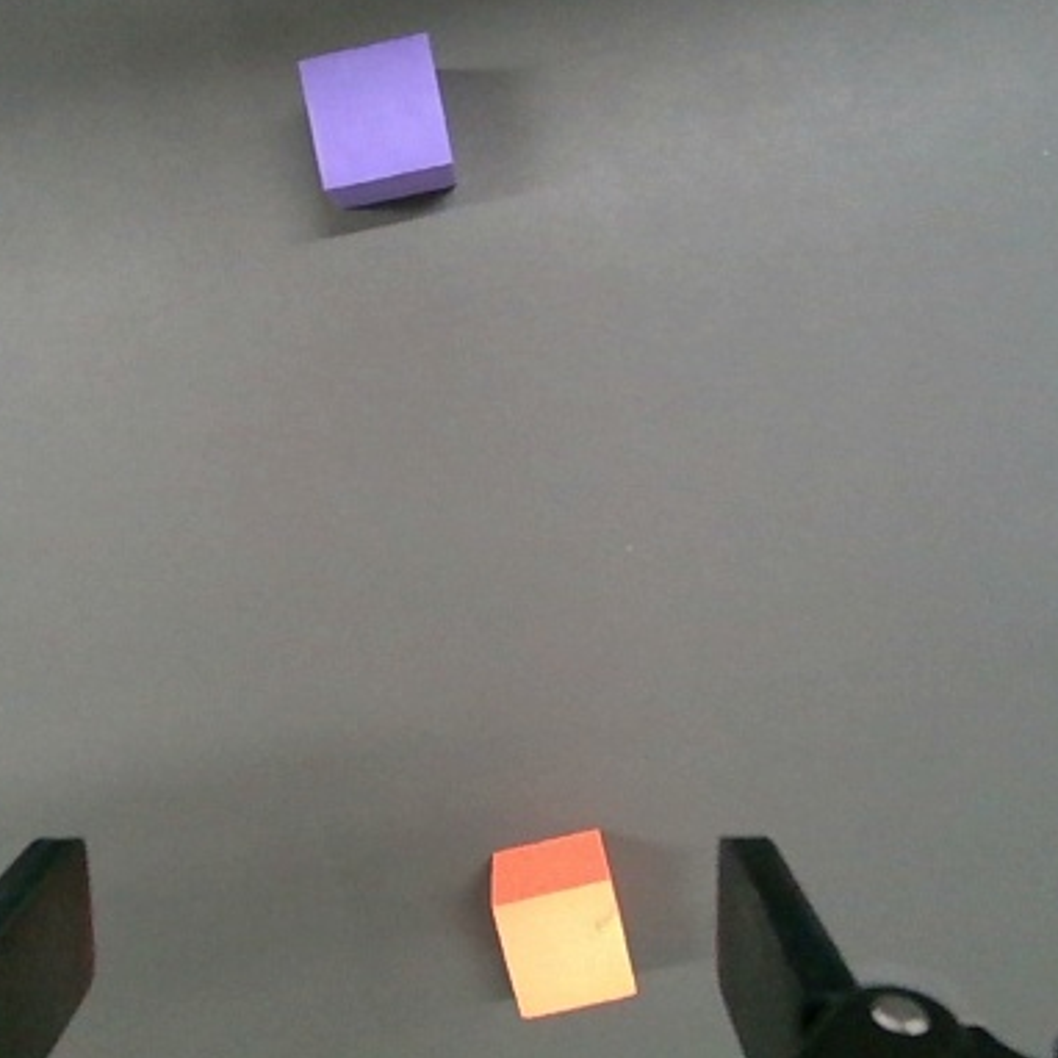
The real width of the orange block at (560, 923) is roughly 6 cm.
As far as I can tell, the purple block at (380, 117) is 50 cm from the camera.
